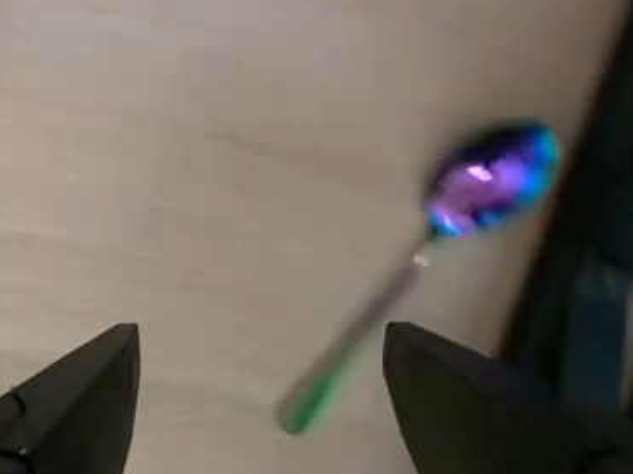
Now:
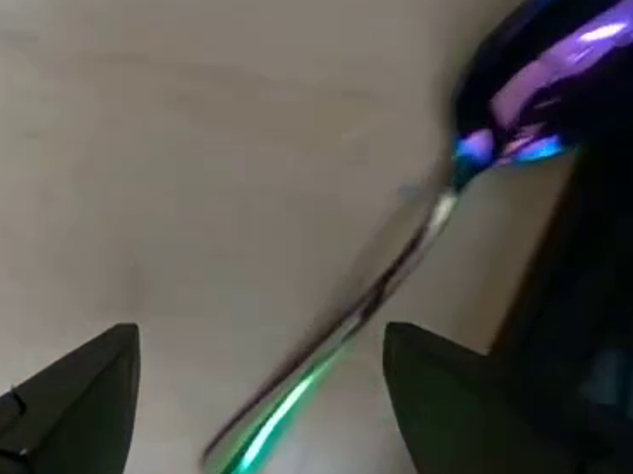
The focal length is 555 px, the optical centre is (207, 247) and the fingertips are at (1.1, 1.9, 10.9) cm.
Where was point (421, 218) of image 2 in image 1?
[413, 260]
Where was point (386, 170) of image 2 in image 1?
[387, 230]
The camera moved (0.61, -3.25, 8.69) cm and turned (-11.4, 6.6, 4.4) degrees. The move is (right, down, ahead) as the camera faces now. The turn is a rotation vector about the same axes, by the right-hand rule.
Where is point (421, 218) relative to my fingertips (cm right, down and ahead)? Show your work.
Same point in image 1: (413, 260)
Lens distortion: small
Without the rotation = (413, 260) rotated by (11.4, -6.6, -4.4) degrees = (342, 137)
Shift in y = 137 - 218 = -81 px
Pixels from centre = 137 - 247 = -110 px
Depth = (focal length * move down - pixels from centre * move ahead) / shift = (555 * (-3.25) - (-110) * 8.69) / (-81) = (-1803.75 - (-955.9)) / (-81) = -847.85 / (-81) = 10.5 cm
Right of the camera = (x - centre x) * depth / focal length = (421 - 207) * 10.5 / 555 = 4.0 cm
Down from the camera = (y - centre y) * depth / focal length = (218 - 247) * 10.5 / 555 = -0.5 cm
Offset = (right, down, depth) - fingertips = (4.0, -0.5, 10.5) - (1.1, 1.9, 10.9) = (2.9, -2.4, -0.4) cm
Is that point where the fingertips would close? no
